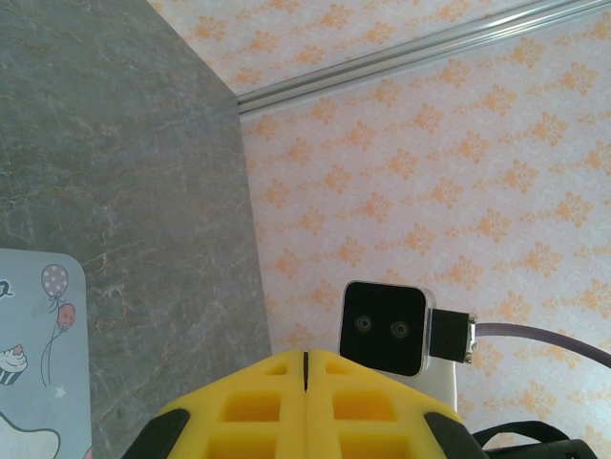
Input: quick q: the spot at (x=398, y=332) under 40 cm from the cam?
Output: yep
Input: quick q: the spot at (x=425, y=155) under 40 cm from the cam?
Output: nope
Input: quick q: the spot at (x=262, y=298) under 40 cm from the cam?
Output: nope
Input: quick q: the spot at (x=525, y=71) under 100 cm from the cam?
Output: yep
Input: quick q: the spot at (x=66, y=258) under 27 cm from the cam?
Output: yep
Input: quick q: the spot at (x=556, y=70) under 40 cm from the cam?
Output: nope
